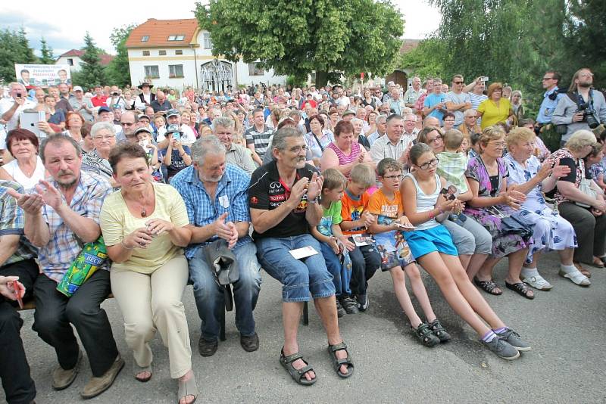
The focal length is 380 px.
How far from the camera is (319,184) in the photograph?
2.93m

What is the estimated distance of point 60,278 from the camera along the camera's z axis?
2711 millimetres

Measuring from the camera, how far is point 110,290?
9.16ft

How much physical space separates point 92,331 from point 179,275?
2.10 ft

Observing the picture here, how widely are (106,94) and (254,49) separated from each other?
12.7 meters

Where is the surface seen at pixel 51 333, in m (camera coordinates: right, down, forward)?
(-1.65, 0.86, 2.52)

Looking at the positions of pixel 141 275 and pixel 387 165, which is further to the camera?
pixel 387 165

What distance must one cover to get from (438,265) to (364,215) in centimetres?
74

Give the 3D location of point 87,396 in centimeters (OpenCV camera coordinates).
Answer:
(-141, 127, 251)

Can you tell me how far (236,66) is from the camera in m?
49.2

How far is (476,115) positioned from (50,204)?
6.19 m

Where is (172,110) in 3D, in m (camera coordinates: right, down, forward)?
(-2.40, -1.68, 7.03)

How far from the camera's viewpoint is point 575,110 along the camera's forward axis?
5879 millimetres

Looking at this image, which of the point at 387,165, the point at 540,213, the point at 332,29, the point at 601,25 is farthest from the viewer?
the point at 332,29

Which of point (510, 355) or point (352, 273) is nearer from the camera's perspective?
point (510, 355)

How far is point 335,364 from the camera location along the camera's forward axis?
2727mm

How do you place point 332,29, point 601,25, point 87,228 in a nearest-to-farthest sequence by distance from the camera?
point 87,228
point 601,25
point 332,29

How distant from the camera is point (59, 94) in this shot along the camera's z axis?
32.5 ft

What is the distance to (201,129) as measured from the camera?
22.1 ft

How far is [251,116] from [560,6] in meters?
6.25

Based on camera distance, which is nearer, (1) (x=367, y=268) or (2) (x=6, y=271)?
(2) (x=6, y=271)

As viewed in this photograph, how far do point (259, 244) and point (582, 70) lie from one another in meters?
5.71

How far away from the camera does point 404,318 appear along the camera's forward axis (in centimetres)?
343
